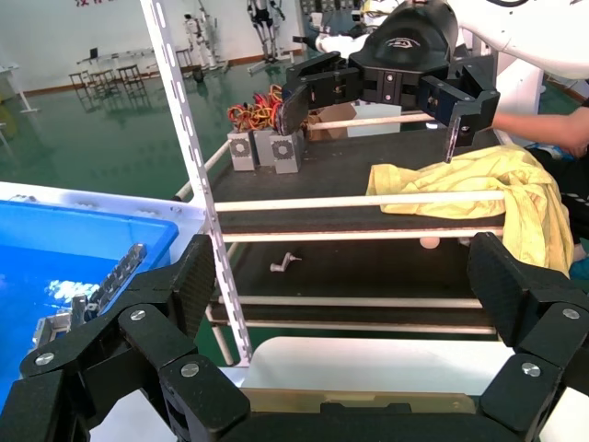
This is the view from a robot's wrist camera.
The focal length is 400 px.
From where the picture was taken, the yellow cloth at (x=479, y=180) is about 1.1 meters away.
The surface at (x=52, y=50) is at a depth of 6.7 meters.
Of the surface at (x=3, y=196) and the surface at (x=309, y=219), the camera is farther from the surface at (x=309, y=219).
